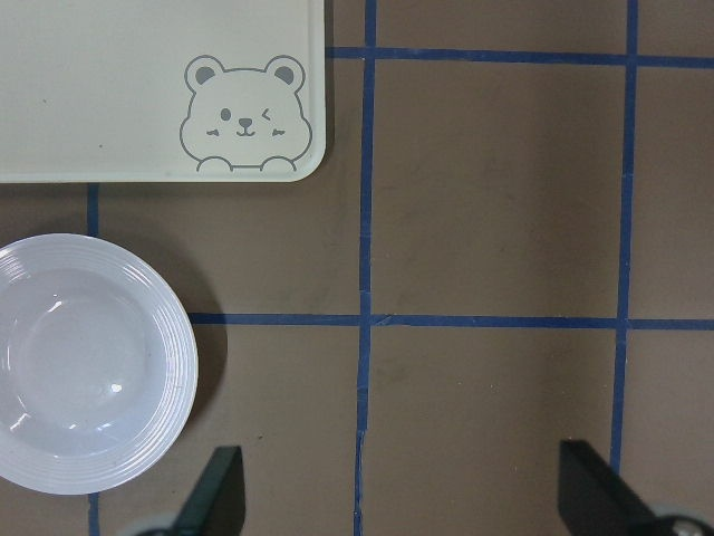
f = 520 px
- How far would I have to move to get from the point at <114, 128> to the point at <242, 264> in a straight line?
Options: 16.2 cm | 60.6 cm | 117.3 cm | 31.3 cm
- 16.2 cm
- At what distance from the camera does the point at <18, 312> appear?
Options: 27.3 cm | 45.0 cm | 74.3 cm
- 45.0 cm
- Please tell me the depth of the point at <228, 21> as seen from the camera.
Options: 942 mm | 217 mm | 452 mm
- 452 mm
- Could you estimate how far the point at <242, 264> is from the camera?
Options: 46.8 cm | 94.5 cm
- 46.8 cm
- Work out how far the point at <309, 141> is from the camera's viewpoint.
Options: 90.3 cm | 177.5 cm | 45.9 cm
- 45.9 cm
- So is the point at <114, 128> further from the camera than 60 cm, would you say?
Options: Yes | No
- No
